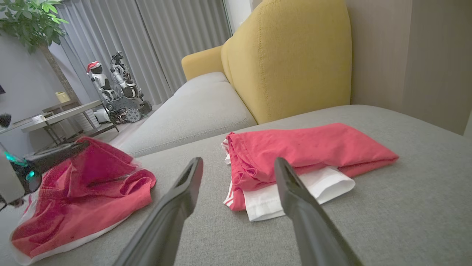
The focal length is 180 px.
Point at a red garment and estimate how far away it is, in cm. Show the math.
Position in the image: (333, 145)
Opposite edges: (231, 172), (398, 156)
Apparent span = sqrt((398 - 231)^2 + (172 - 156)^2) = 168 px
Actual span: about 22.4 cm
Distance from the camera = focal length * actual span / apparent span = 180 * 22.4 / 168 = 24.0 cm
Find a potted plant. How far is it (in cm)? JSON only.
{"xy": [43, 21], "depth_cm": 230.7}
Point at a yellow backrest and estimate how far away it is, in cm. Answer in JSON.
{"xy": [287, 51], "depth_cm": 51.7}
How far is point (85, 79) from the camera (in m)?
3.299
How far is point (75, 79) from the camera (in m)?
3.143
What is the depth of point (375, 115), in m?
0.383
